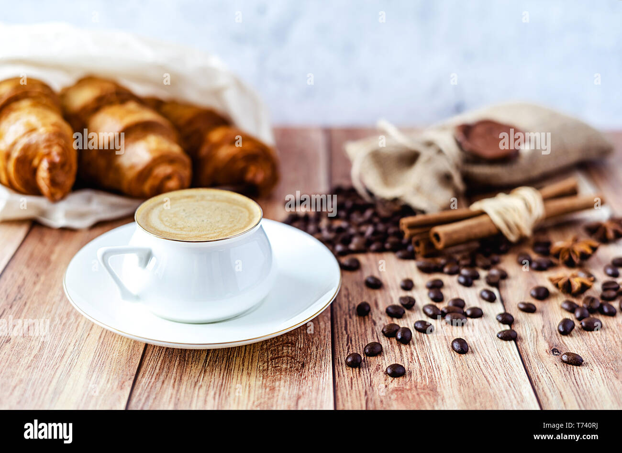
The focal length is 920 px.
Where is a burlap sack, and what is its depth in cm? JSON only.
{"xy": [455, 169], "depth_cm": 62.6}
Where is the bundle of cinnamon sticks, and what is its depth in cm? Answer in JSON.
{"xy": [481, 224], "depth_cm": 56.2}
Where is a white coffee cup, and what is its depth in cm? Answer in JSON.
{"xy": [194, 274], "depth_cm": 43.9}
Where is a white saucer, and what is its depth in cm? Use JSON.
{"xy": [253, 325], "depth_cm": 44.5}
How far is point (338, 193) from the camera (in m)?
0.64
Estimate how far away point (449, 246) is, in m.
0.55
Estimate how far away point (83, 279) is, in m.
0.47
